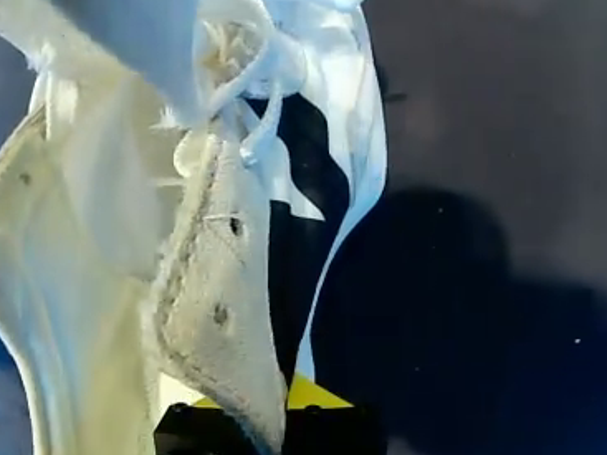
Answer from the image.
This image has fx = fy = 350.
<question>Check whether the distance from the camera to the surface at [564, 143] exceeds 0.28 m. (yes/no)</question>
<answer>no</answer>
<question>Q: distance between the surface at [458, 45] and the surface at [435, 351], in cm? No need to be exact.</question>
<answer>15 cm</answer>
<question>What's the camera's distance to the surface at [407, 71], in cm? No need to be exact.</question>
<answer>16 cm</answer>
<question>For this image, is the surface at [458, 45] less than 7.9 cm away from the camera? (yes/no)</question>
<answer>no</answer>
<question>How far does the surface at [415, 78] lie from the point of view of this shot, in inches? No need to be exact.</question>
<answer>6 in</answer>
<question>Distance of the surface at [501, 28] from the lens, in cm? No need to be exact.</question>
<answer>15 cm</answer>
